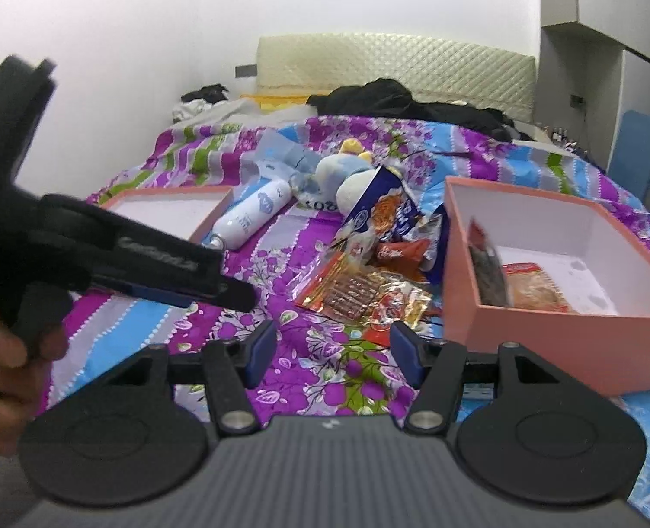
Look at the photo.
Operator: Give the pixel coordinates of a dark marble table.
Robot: I can't spot any dark marble table.
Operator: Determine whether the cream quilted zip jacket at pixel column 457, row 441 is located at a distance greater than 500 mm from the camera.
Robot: I don't see the cream quilted zip jacket anywhere in the frame.
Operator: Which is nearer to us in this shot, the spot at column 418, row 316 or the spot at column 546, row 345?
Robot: It's the spot at column 546, row 345.
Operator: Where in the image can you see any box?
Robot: column 544, row 342
